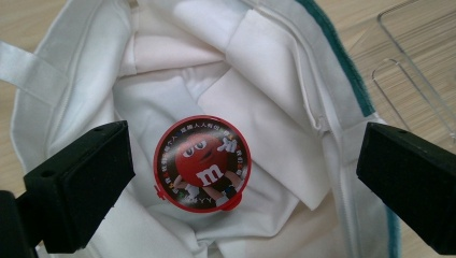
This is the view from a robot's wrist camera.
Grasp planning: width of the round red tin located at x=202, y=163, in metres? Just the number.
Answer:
0.063
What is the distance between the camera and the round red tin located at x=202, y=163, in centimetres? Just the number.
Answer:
15.2
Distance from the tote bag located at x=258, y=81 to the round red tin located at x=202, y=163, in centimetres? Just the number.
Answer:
10.6
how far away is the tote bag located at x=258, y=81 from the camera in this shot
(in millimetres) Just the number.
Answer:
219
